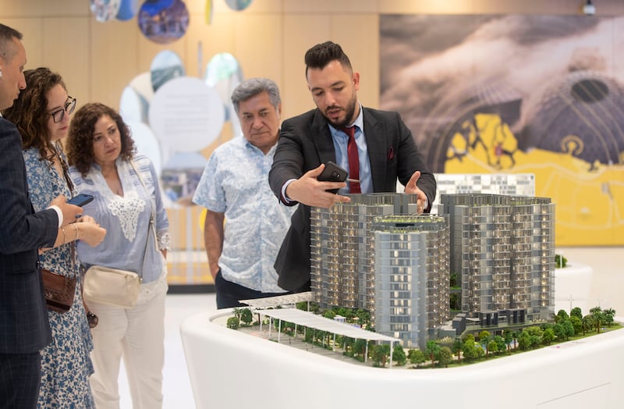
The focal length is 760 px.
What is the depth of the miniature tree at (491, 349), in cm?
192.9
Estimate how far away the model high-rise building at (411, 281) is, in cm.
194.3
